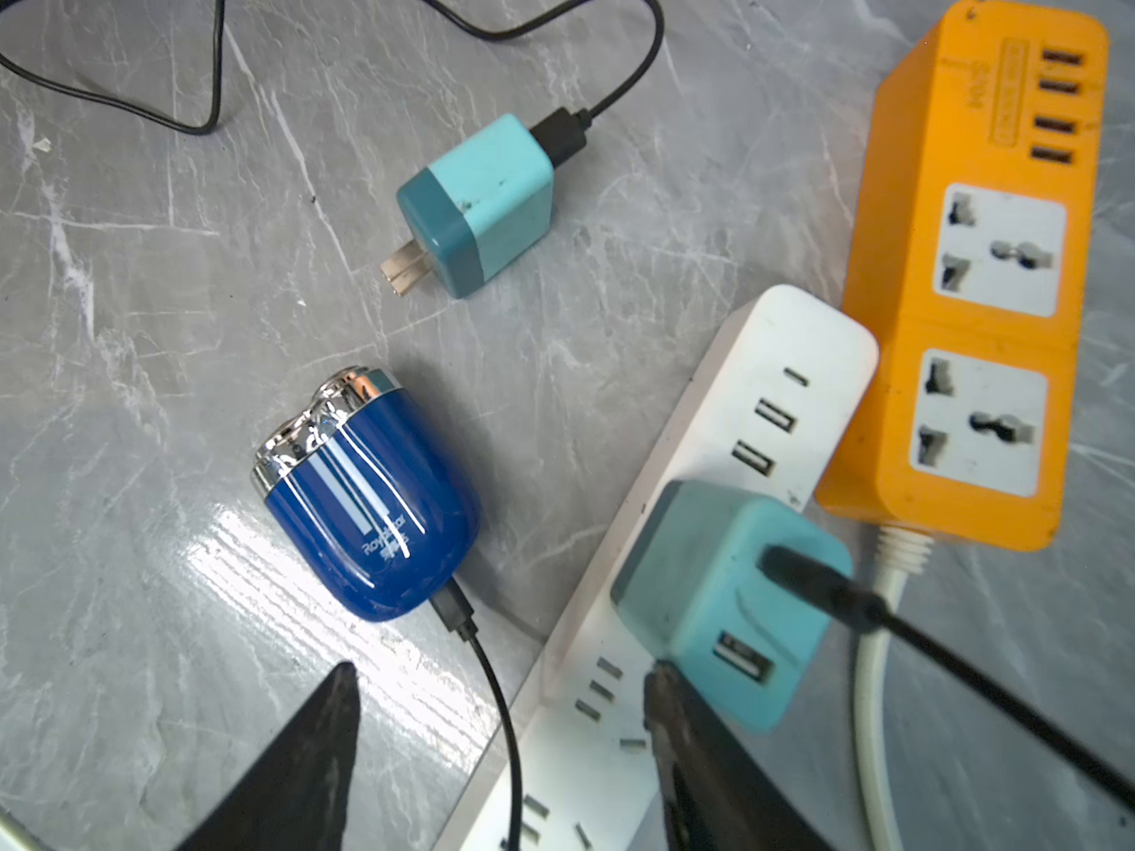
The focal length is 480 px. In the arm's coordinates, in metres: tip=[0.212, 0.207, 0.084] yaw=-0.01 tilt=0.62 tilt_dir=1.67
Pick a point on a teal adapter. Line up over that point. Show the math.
Teal adapter: at (722, 597)
Going straight down, the gripper lands at: (522, 605)
Offset right in the picture ≈ 0.044 m
Offset up in the picture ≈ 0.016 m
Picture right, in the arm's axes = (cos(yaw), sin(yaw)) = (cos(-0.01), sin(-0.01)) = (1.000, -0.010)
Picture up, in the arm's axes = (-sin(yaw), cos(yaw)) = (0.010, 1.000)
Move = offset right · picture right + offset up · picture up = 0.044 · (1.000, -0.010) + 0.016 · (0.010, 1.000) = (0.044, 0.016) m
New position = tip + move = (0.212, 0.207) + (0.044, 0.016) = (0.256, 0.223) m
Distance to move = √(0.044² + 0.016²) = 0.047 m
Lined up before moving (within 0.02 m)? 0.047 ≥ 0.02, so no
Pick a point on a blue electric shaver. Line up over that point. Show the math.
Blue electric shaver: at (364, 493)
Going straight down, the gripper lands at: (522, 605)
Offset right in the picture ≈ -0.044 m
Offset up in the picture ≈ 0.036 m
Picture right, in the arm's axes = (cos(yaw), sin(yaw)) = (cos(-0.01), sin(-0.01)) = (1.000, -0.010)
Picture up, in the arm's axes = (-sin(yaw), cos(yaw)) = (0.010, 1.000)
Move = offset right · picture right + offset up · picture up = -0.044 · (1.000, -0.010) + 0.036 · (0.010, 1.000) = (-0.044, 0.036) m
New position = tip + move = (0.212, 0.207) + (-0.044, 0.036) = (0.168, 0.243) m
Distance to move = √((-0.044)² + 0.036²) = 0.057 m
Lined up before moving (within 0.02 m)? 0.057 ≥ 0.02, so no
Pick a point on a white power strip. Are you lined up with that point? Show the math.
White power strip: at (774, 383)
Going straight down, the gripper lands at: (522, 605)
Offset right in the picture ≈ 0.078 m
Offset up in the picture ≈ 0.068 m
Picture right, in the arm's axes = (cos(yaw), sin(yaw)) = (cos(-0.01), sin(-0.01)) = (1.000, -0.010)
Picture up, in the arm's axes = (-sin(yaw), cos(yaw)) = (0.010, 1.000)
Move = offset right · picture right + offset up · picture up = 0.078 · (1.000, -0.010) + 0.068 · (0.010, 1.000) = (0.079, 0.067) m
New position = tip + move = (0.212, 0.207) + (0.079, 0.067) = (0.291, 0.274) m
Distance to move = √(0.079² + 0.067²) = 0.104 m
Lined up (within 0.02 m)? 0.104 ≥ 0.02, so no
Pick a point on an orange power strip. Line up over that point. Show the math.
Orange power strip: at (972, 279)
Going straight down, the gripper lands at: (522, 605)
Offset right in the picture ≈ 0.135 m
Offset up in the picture ≈ 0.094 m
Picture right, in the arm's axes = (cos(yaw), sin(yaw)) = (cos(-0.01), sin(-0.01)) = (1.000, -0.010)
Picture up, in the arm's axes = (-sin(yaw), cos(yaw)) = (0.010, 1.000)
Move = offset right · picture right + offset up · picture up = 0.135 · (1.000, -0.010) + 0.094 · (0.010, 1.000) = (0.136, 0.093) m
New position = tip + move = (0.212, 0.207) + (0.136, 0.093) = (0.348, 0.300) m
Distance to move = √(0.136² + 0.093²) = 0.165 m
Lined up before moving (within 0.02 m)? 0.165 ≥ 0.02, so no
